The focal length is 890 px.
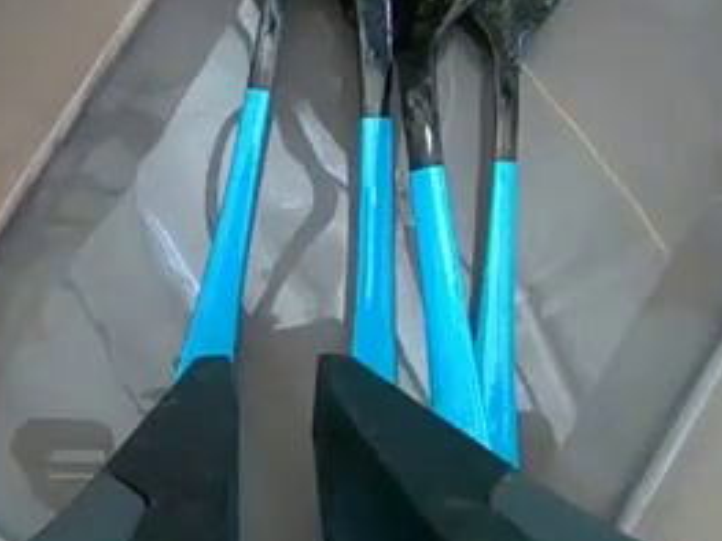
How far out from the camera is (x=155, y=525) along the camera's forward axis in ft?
0.21

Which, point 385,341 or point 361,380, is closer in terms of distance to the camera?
point 361,380

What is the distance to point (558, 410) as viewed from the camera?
0.16 metres

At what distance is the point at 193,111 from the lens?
165 mm

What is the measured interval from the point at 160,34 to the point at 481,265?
0.07 metres

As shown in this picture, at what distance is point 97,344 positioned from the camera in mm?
156

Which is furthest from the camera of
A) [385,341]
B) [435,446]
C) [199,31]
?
[199,31]

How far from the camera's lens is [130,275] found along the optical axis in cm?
15.9

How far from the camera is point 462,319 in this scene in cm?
14.4

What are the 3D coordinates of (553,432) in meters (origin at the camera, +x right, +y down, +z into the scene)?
(0.032, 0.028, 0.164)

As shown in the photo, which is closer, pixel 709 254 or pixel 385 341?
pixel 385 341

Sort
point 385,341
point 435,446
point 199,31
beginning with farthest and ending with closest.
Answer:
point 199,31
point 385,341
point 435,446

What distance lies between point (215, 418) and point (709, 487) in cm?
11.1

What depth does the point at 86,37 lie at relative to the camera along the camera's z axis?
165 millimetres

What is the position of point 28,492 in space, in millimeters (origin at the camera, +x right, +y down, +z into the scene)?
(-59, 40, 152)

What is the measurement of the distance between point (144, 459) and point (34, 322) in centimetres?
9.2

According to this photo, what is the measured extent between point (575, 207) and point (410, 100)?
3.6 centimetres

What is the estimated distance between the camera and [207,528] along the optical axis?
2.55 inches

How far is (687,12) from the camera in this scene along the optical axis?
177 mm

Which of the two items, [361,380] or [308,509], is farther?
[308,509]

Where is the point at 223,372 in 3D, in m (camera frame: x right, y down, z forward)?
(-0.015, 0.011, 0.099)

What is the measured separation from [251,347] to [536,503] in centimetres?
9.2

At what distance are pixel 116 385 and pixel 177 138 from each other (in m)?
0.05
